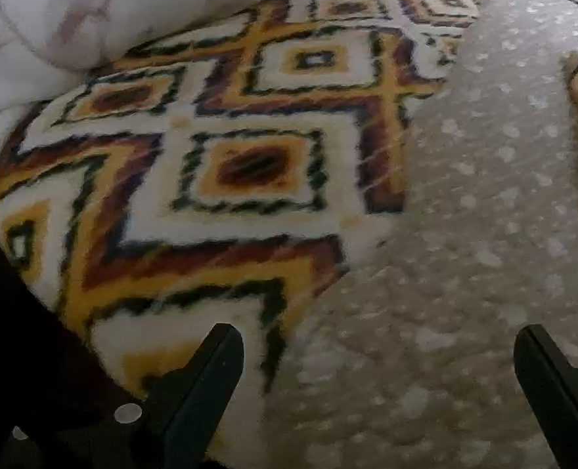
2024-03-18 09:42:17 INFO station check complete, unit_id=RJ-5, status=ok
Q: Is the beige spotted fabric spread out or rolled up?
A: It is spread out.
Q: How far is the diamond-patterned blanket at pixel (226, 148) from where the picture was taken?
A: Roughly 23 cm.
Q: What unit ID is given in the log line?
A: RJ-5
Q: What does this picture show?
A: A close view of a fabric with a colorful diamond pattern next to a beige, spotted fabric, with dark gripper fingers at the bottom edge.
